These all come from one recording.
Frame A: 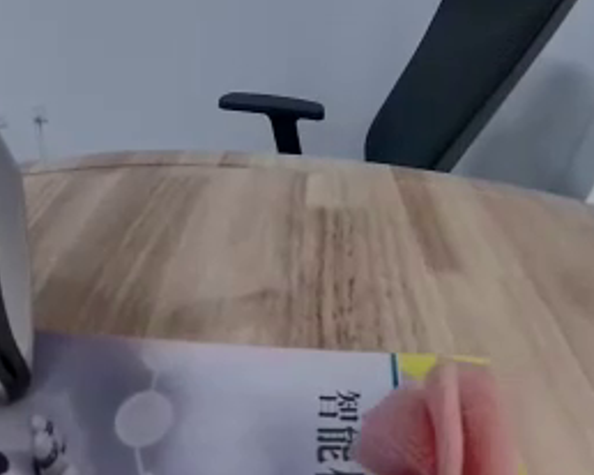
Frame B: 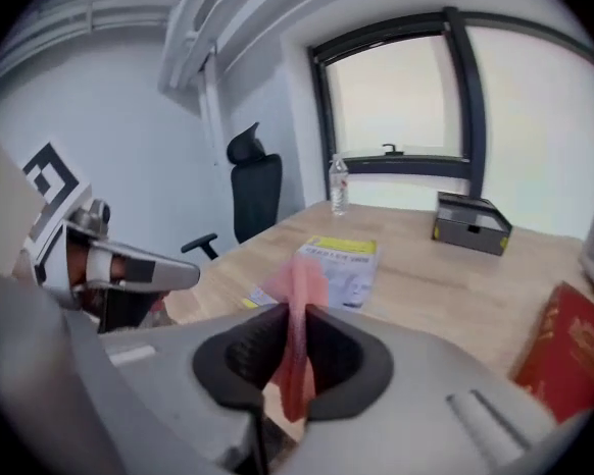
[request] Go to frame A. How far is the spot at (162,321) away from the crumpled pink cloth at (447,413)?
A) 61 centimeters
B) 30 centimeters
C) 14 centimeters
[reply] C)
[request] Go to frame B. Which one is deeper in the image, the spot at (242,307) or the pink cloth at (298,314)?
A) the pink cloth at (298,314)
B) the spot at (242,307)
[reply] B)
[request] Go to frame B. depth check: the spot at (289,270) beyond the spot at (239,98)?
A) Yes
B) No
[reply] B)
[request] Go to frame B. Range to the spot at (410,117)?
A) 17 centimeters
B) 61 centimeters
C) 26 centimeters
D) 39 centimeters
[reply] B)
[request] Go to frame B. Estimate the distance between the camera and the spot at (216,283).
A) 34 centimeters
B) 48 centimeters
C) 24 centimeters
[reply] A)
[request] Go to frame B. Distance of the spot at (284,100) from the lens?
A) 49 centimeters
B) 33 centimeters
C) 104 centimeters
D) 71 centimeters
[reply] D)
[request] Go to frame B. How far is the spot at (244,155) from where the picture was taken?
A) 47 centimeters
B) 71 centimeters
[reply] B)
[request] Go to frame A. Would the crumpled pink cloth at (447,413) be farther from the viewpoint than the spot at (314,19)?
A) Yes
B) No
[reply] B)
